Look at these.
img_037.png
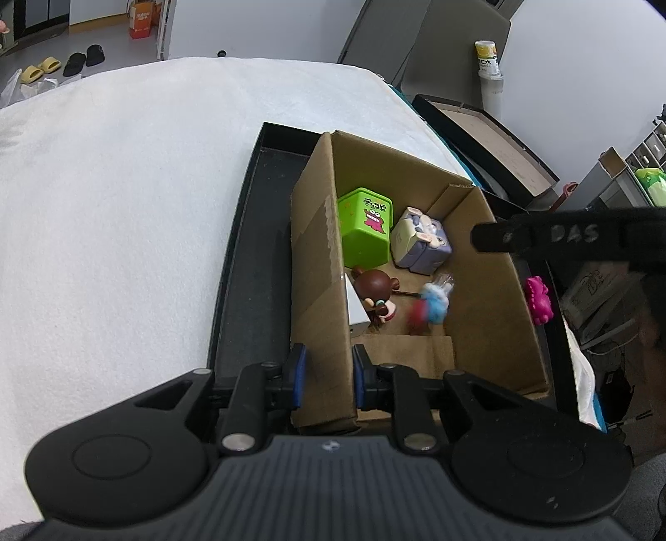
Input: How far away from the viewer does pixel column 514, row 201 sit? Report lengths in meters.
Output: 0.533
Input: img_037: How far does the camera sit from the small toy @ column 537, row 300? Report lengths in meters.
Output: 0.337
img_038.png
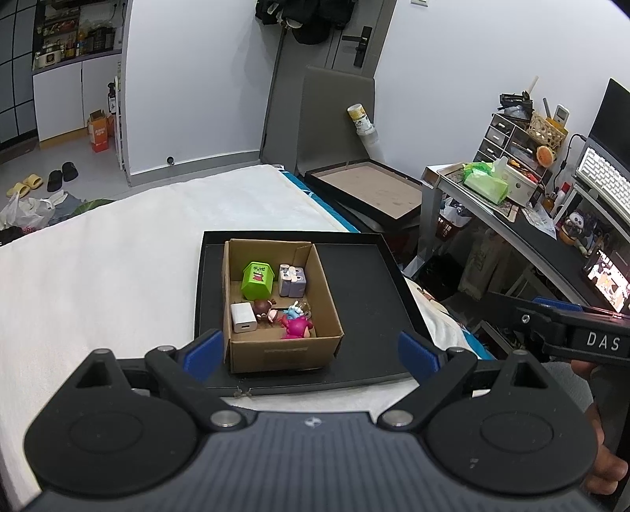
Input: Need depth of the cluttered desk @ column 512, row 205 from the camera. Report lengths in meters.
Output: 0.586
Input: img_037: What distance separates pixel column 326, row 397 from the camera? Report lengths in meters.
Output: 0.139
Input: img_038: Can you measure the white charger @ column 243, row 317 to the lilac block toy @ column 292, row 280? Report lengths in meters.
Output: 0.114
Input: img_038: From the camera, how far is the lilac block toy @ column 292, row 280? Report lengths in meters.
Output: 0.522
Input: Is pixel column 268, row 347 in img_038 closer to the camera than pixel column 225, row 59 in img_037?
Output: Yes
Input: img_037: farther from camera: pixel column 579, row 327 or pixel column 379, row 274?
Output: pixel column 579, row 327
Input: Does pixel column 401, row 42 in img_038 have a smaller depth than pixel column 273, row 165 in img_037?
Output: No
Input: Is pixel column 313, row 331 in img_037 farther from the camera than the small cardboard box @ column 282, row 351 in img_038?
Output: No
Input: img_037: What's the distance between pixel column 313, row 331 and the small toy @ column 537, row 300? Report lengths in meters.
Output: 0.328
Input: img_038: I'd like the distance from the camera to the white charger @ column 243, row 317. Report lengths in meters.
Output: 0.460
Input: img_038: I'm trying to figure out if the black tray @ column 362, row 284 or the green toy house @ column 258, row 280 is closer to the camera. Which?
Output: green toy house
